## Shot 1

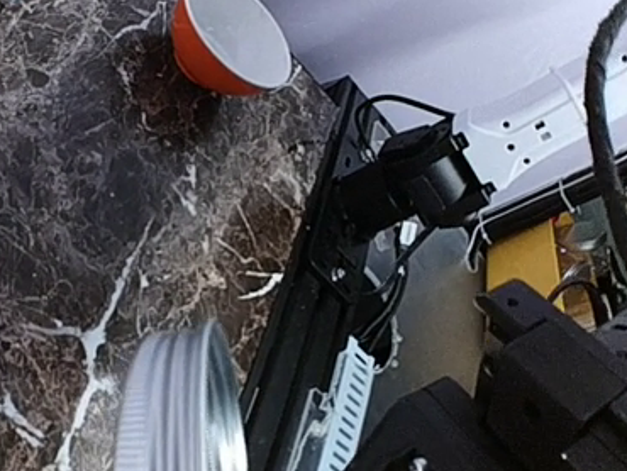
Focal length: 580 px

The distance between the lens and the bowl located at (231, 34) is 0.48 m.
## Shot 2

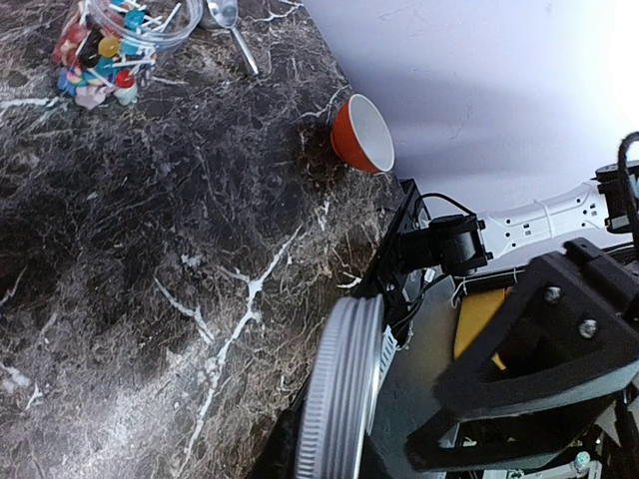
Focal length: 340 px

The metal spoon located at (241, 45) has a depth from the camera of 0.33 m.
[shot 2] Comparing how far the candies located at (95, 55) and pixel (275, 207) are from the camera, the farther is pixel (275, 207).
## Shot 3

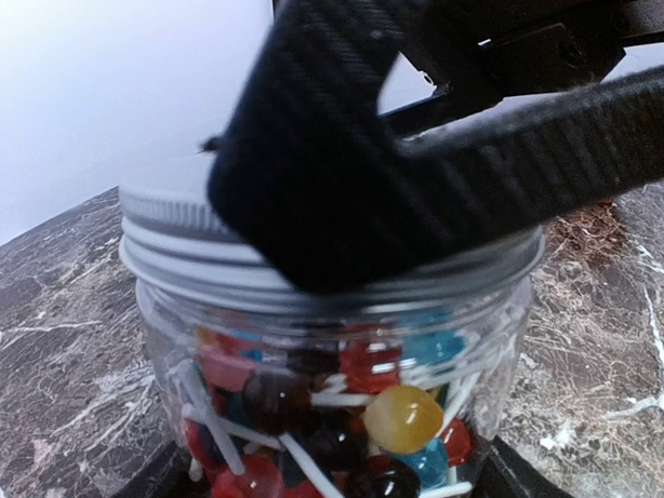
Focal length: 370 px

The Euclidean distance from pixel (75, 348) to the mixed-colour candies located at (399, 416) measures 0.22 m.
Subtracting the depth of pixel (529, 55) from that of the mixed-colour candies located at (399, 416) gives -0.03 m.
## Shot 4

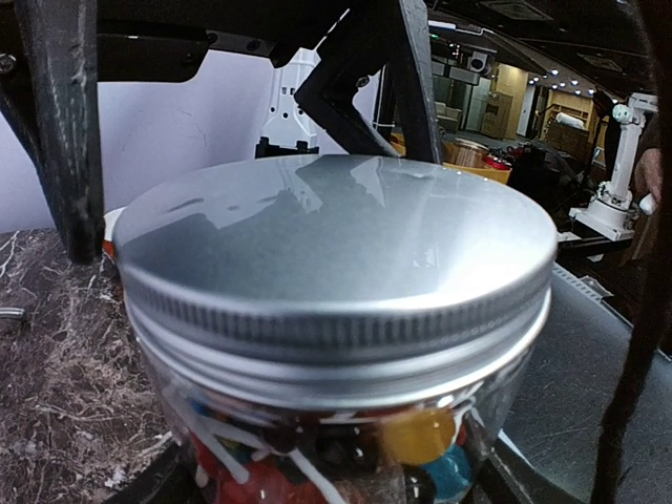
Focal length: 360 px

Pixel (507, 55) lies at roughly 0.61 m from the camera.
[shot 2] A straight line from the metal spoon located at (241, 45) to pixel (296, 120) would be 0.12 m long.
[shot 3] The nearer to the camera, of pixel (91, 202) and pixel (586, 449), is pixel (586, 449).
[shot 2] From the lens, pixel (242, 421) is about 0.26 m away.
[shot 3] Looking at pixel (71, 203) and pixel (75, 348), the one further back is pixel (71, 203).
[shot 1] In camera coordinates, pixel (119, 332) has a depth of 0.33 m.
